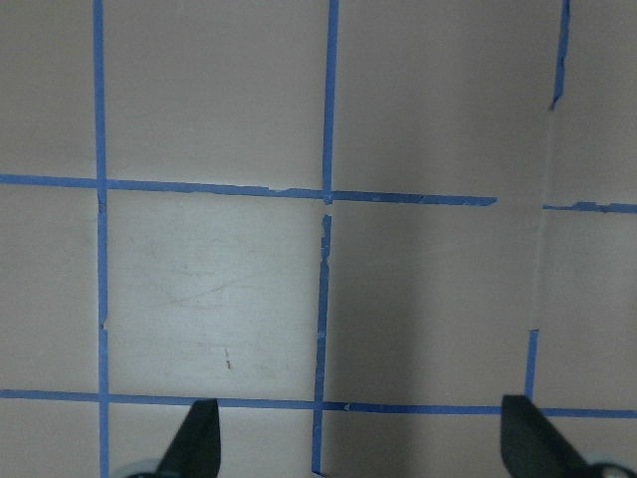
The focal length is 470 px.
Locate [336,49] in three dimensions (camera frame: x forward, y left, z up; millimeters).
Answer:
(471, -11, 191)

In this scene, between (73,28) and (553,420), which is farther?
(553,420)

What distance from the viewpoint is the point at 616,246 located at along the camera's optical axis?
0.510 m

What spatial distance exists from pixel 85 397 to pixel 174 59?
0.375 metres

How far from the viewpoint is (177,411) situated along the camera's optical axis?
51.8 cm

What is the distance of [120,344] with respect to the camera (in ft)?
1.658

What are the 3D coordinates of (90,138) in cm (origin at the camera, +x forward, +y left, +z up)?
(47.6, 24.2, 10.2)

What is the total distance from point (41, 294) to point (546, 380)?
22.23 inches

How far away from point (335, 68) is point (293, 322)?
0.889 feet

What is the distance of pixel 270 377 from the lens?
1.695 feet

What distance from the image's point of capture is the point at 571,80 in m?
0.485

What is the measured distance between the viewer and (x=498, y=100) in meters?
0.484

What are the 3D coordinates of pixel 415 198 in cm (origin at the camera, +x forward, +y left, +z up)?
(49.6, -9.5, 4.2)

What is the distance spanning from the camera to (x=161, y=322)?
50.4 cm

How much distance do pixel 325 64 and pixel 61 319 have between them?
0.388m

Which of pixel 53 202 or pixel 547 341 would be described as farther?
pixel 547 341

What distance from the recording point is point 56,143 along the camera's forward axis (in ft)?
1.560

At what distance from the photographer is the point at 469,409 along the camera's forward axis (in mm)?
529

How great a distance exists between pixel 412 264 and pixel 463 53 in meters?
0.225

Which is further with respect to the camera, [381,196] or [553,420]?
[553,420]

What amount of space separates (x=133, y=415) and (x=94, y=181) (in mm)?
259
